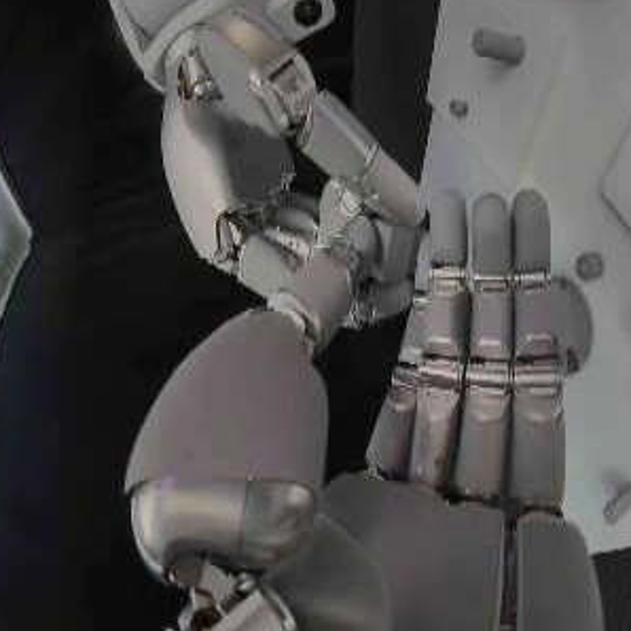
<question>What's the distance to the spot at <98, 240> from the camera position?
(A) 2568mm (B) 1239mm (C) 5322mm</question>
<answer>B</answer>
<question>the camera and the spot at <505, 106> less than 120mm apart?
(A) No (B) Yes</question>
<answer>A</answer>
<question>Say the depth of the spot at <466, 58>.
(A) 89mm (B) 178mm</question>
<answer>B</answer>
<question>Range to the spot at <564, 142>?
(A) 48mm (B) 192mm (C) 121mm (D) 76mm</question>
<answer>C</answer>
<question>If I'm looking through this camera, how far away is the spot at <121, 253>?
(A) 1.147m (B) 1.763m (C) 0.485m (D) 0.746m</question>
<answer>A</answer>
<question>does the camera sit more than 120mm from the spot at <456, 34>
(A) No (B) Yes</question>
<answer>B</answer>
